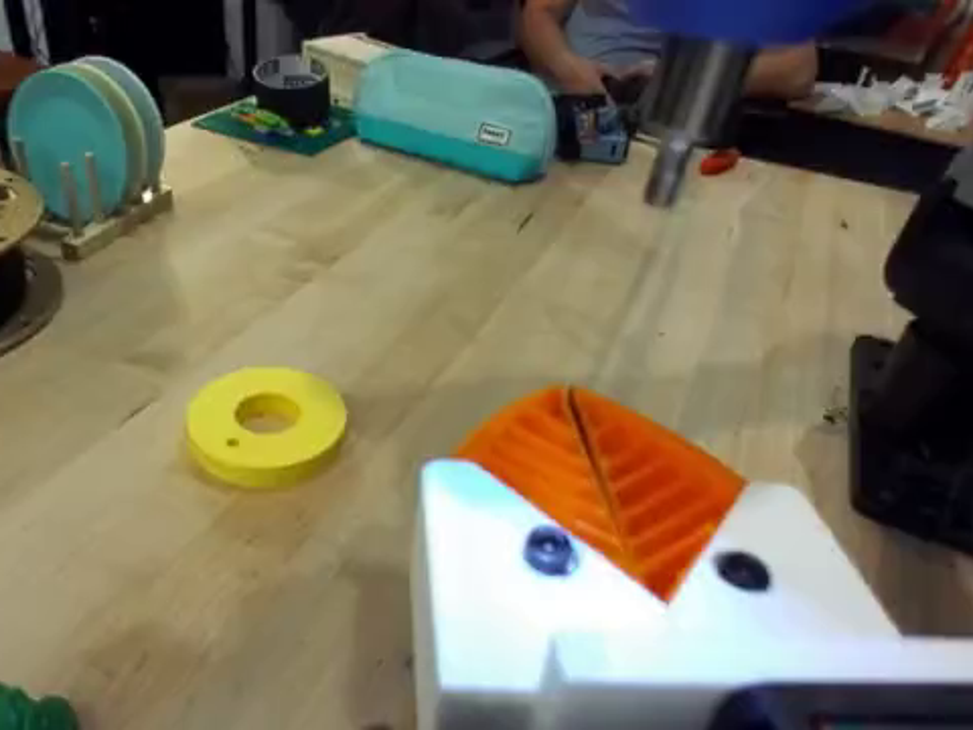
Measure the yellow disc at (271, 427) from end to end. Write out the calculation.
Real span ≈ 8.6 cm
Opposite edges: (187, 427), (345, 427)
Apparent span = 345 - 187 = 158 px
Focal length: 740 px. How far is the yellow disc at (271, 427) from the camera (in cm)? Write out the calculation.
Distance from the camera = focal length · real span / apparent span = 740 · 8.6 / 158 = 40.3 cm
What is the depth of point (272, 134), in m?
0.816
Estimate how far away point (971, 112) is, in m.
1.451
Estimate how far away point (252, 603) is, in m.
0.333
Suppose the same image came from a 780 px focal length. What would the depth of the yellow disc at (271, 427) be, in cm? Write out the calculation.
Distance from the camera = focal length · real span / apparent span = 780 · 8.6 / 158 = 42.5 cm
